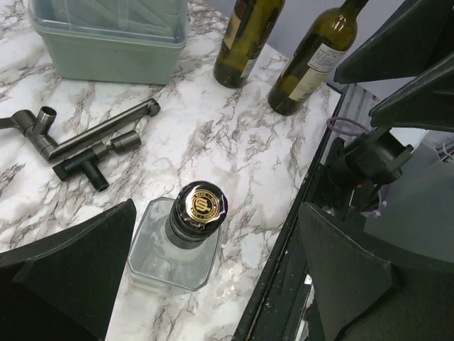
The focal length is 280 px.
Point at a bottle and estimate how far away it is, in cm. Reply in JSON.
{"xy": [254, 17], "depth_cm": 44.6}
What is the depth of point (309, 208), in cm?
13.4
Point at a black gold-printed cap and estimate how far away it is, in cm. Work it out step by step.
Pixel: (201, 206)
Edge pixels: (174, 202), (217, 228)
Size in the image = sqrt((217 - 174)^2 + (228 - 202)^2) = 50 px
Physical size ≈ 2.7 cm
Distance = focal length * physical size / size in the image = 280 * 2.7 / 50 = 15.1 cm
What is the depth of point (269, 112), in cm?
58.5
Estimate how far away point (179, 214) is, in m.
0.14
